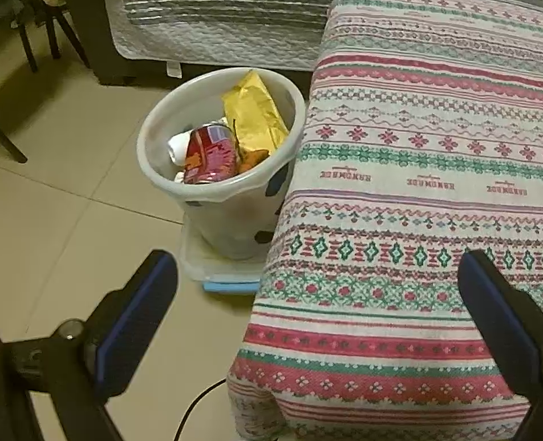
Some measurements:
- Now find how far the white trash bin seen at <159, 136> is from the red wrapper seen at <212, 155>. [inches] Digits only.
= 3.5
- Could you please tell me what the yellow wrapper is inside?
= A white bin
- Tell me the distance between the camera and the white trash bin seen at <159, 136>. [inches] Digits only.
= 15.7
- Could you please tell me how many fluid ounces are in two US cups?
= 16 fluid ounces
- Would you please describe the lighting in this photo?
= The lighting is dim and slightly yellowish, but the main objects are still visible.
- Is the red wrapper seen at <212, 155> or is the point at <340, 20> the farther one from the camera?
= point at <340, 20>
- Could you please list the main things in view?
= Bin, wrappers, patterned cloth, tiled floor, gripper fingers
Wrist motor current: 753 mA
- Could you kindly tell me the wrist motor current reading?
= The wrist motor current is 753 mA.
